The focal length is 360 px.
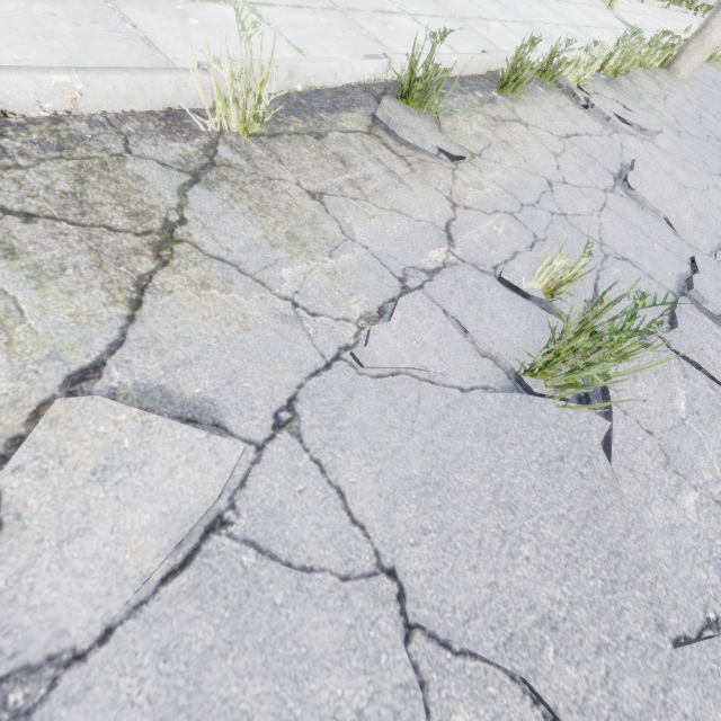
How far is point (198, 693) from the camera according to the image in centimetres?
80

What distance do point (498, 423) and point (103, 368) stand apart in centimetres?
137

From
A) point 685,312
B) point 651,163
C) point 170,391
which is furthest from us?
point 651,163

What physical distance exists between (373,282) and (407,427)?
0.69m

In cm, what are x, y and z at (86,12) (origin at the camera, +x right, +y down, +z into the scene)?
(-151, -191, 198)

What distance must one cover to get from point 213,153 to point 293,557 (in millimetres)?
1778

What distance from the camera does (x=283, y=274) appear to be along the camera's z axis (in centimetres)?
149

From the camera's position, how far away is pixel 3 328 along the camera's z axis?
41.6 inches

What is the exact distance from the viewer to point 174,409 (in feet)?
3.58

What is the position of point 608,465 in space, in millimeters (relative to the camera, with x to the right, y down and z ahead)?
(964, 409, 1399)

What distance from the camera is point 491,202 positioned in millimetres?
2334

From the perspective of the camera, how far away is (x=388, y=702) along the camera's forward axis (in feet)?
2.80

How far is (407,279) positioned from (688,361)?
176 cm

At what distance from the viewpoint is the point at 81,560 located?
2.75 feet

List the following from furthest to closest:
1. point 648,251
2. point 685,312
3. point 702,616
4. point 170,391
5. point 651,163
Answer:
point 651,163 > point 648,251 > point 685,312 > point 702,616 > point 170,391

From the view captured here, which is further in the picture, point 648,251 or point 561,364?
point 648,251

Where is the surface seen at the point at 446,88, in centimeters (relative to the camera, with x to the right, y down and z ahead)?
(74, -232, 308)

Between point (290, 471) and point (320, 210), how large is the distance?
126 centimetres

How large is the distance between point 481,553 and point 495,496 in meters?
0.20

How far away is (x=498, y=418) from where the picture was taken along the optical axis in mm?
1414

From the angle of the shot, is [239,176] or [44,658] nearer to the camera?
[44,658]

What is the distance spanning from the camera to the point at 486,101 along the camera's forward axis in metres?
3.21

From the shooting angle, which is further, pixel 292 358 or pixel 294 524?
pixel 292 358
